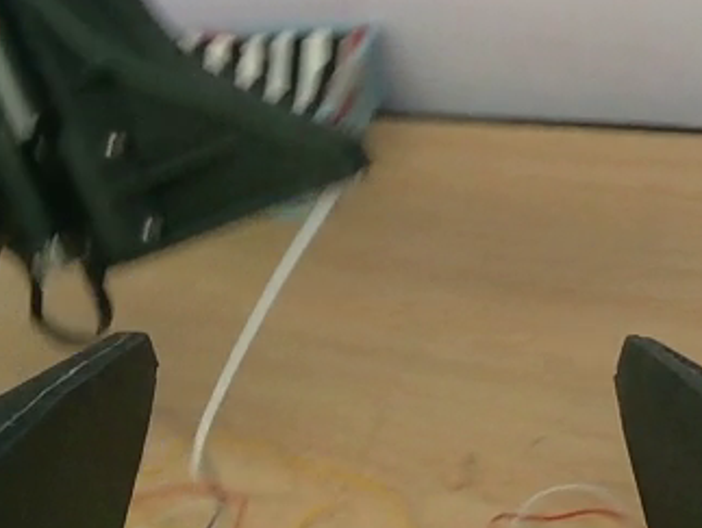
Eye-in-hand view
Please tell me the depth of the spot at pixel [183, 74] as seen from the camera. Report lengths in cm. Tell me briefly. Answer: 27.7 cm or so.
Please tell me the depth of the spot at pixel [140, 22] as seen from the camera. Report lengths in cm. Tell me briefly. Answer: 29.5 cm or so.
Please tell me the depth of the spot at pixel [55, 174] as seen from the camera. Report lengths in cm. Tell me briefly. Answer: 28.2 cm or so.
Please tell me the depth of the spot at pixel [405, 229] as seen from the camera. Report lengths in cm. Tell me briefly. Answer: 71.9 cm or so.
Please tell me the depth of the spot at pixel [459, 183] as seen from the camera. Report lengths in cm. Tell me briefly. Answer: 74.3 cm or so.
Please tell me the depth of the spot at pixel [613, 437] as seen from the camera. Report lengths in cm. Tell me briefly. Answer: 52.2 cm or so.
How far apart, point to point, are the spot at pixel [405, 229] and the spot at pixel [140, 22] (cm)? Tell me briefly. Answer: ~44.4 cm
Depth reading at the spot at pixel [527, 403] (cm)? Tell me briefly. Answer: I'd estimate 56.0 cm.
